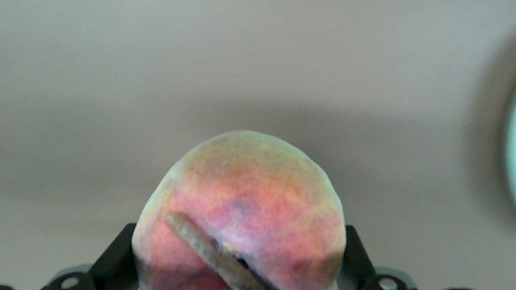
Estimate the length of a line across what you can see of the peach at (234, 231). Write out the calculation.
Actual size ≈ 7.4 cm
Opposite edges: (134, 231), (344, 231)
Size in the image = 344 - 134 = 210 px
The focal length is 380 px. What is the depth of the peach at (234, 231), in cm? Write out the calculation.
Depth = focal length * actual size / size in the image = 380 * 7.4 / 210 = 13.4 cm
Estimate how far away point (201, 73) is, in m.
0.29
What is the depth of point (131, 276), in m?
0.14
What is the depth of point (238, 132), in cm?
14.4
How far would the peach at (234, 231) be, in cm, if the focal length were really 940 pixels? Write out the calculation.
Depth = focal length * actual size / size in the image = 940 * 7.4 / 210 = 33.1 cm
